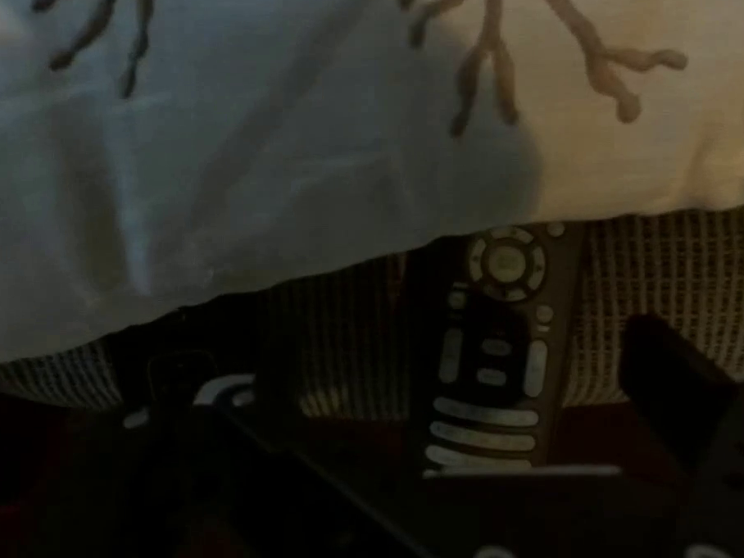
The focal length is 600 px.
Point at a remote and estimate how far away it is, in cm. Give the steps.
Pixel: (492, 280)
Edge pixels: (411, 351), (567, 348)
Span in pixels = √((567 - 411)² + (351 - 348)²) = 156 px
Real span ≈ 5.1 cm
Distance from the camera = focal length · real span / span in pixels = 600 · 5.1 / 156 = 19.6 cm
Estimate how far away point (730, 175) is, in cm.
14.3
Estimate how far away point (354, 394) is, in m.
0.248
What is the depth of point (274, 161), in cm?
13.3
